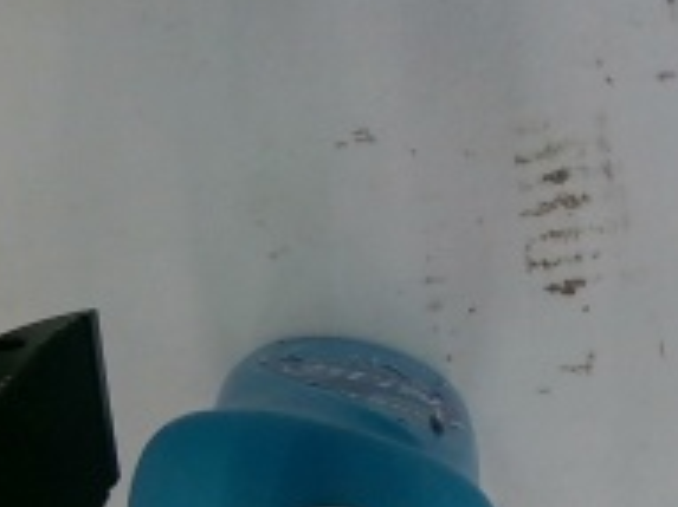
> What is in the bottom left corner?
A black, angular object, perhaps a gripper part
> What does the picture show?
A pale surface with brown marks on it, with a rounded blue object and a dark angular one at the bottom edge.
> Taking 40 cm as the threshold, is the surface at 374,104 beyond it from the camera?
nope
> Camera-to-point located at 317,494 range?
The point located at 317,494 has a depth from the camera of 15.3 cm.
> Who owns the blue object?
The photo can't tell
> Which one is farther, camera-wise: the surface at 126,58 or the surface at 150,476?
Between the surface at 150,476 and the surface at 126,58, the one that lies farther from the camera is the surface at 126,58.
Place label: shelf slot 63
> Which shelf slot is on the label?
Slot 63
